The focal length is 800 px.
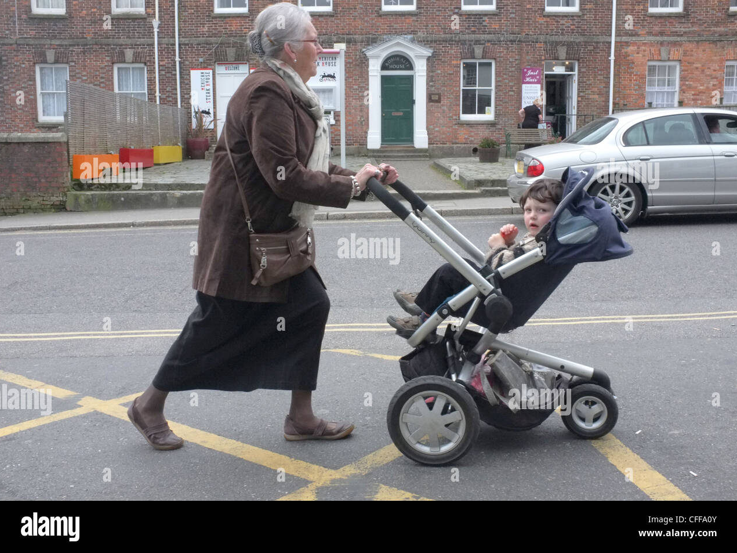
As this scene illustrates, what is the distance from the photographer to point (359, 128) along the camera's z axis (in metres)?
25.5

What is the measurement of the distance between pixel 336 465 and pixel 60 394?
2.13 m

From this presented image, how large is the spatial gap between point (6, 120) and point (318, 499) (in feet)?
84.9

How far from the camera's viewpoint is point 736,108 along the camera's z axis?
63.3 feet

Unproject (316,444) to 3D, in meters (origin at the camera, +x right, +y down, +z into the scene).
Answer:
(-0.27, 0.86, 4.15)

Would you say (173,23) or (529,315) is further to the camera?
(173,23)

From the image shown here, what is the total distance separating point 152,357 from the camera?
229 inches

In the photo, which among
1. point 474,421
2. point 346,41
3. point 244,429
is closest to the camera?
point 474,421

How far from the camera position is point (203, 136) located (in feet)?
84.2

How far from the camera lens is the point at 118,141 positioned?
62.3ft

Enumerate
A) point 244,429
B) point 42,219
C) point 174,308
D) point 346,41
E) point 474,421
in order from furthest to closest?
point 346,41 > point 42,219 > point 174,308 > point 244,429 > point 474,421

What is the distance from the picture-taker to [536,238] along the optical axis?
3777mm

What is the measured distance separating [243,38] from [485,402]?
23082mm

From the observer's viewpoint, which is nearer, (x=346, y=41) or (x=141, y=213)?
(x=141, y=213)

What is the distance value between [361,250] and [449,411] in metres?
6.76

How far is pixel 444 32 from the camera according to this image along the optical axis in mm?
24968

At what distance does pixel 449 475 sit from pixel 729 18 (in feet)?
85.4

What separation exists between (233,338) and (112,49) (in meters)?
24.2

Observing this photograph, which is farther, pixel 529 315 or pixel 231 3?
pixel 231 3

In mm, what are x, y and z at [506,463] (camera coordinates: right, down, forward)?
(657, 889, 3828)

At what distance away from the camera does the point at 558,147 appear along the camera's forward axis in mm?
12366

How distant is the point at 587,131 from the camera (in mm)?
12593

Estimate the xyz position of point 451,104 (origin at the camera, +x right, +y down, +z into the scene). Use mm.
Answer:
(2640, -5444, 25421)
